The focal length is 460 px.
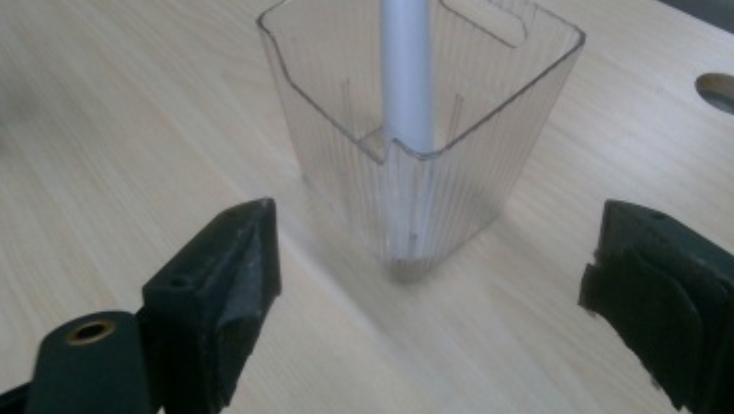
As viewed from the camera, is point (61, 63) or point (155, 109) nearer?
point (155, 109)

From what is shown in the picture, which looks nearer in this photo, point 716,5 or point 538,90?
point 538,90

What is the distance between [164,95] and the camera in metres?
0.32

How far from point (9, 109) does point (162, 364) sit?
0.34 metres

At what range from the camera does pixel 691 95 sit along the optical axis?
31.8cm

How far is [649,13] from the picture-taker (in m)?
0.38

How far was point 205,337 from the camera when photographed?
0.224ft

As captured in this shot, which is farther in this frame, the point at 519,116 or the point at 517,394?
the point at 517,394

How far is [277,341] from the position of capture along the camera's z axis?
22.2 centimetres

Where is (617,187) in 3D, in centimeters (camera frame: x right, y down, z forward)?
(15.5, -1.2, 27.1)

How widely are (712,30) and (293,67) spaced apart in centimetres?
36.9

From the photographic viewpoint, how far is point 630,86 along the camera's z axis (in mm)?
323

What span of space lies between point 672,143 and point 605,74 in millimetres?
75

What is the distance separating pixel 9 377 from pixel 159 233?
8.9 cm

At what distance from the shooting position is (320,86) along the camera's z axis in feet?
0.79

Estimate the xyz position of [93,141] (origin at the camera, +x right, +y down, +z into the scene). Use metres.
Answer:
(-0.175, -0.042, 0.300)

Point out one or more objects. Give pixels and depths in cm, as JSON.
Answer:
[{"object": "cup", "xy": [339, 141], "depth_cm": 19.0}, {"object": "toothbrush handle", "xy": [408, 47], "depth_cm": 20.0}]

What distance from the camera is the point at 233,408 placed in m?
0.21
